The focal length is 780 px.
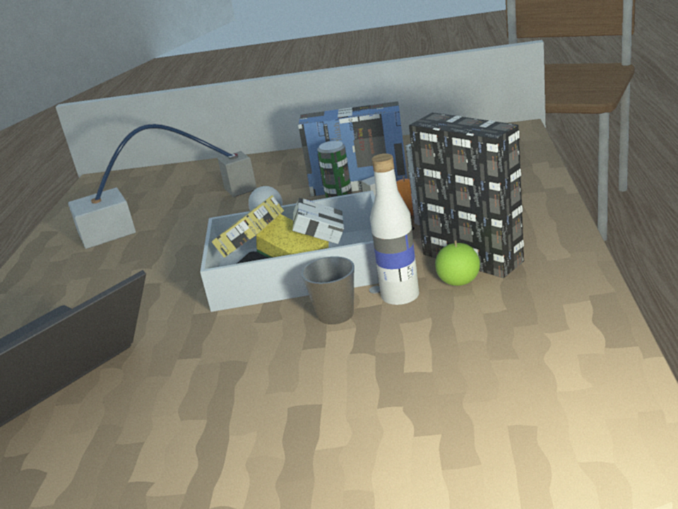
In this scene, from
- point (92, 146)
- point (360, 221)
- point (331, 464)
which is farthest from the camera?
point (92, 146)

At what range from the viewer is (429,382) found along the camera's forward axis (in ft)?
3.37

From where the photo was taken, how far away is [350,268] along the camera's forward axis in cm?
118.0

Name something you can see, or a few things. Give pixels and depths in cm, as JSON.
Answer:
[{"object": "box", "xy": [359, 138], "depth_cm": 154.8}]

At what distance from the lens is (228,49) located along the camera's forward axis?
226.18 inches

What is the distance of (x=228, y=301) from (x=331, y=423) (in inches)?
13.88

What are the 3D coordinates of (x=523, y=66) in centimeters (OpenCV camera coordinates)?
(41.5, -42.3, 175.2)

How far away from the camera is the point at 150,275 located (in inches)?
55.48

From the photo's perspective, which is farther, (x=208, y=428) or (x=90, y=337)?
(x=90, y=337)

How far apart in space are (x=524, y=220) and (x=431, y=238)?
0.654 feet

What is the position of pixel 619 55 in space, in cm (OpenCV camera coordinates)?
(151.3, -107.4, 421.4)

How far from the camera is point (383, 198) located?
1132mm

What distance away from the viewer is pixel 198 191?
1728 millimetres

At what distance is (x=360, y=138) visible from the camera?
5.077 ft

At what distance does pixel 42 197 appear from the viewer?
3.62m

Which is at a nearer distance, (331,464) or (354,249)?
(331,464)

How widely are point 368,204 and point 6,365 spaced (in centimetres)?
68.5

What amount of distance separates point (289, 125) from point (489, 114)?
467 mm
